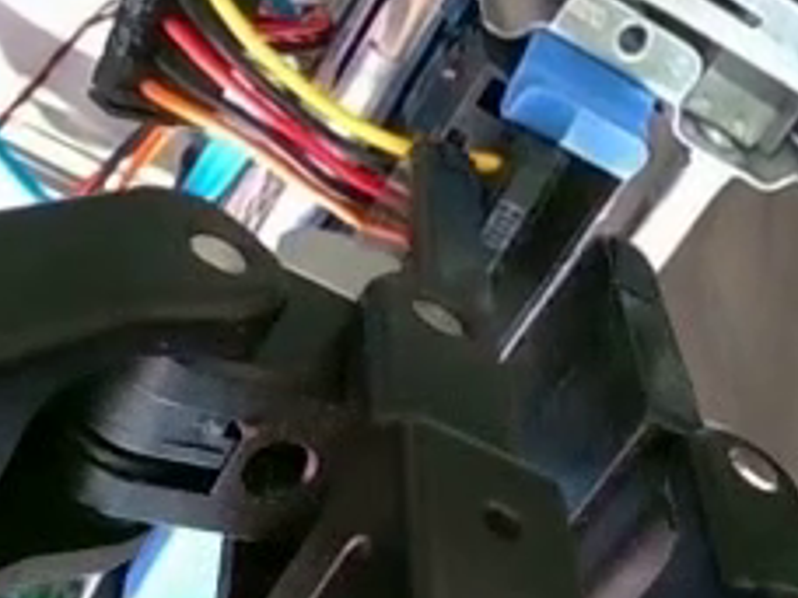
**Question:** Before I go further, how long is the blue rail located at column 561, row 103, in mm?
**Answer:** 17 mm

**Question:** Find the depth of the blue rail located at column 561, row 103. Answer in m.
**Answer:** 0.15 m

